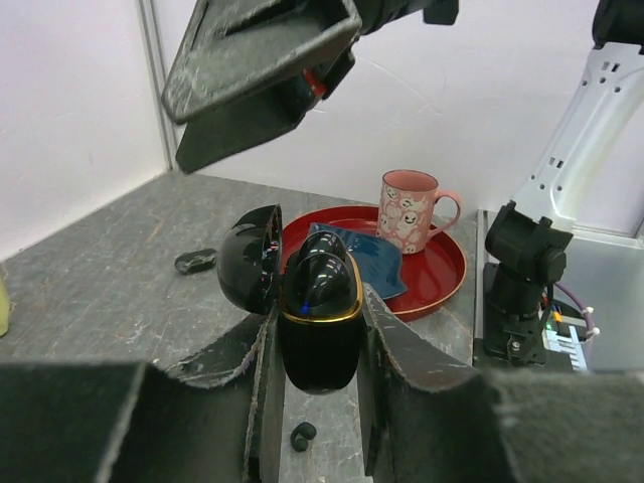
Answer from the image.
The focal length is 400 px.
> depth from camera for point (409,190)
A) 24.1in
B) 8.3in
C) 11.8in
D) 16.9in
A) 24.1in
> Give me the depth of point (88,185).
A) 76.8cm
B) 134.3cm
A) 76.8cm
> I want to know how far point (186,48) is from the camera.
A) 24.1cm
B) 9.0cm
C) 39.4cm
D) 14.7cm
D) 14.7cm
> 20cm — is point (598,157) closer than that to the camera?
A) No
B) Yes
A) No
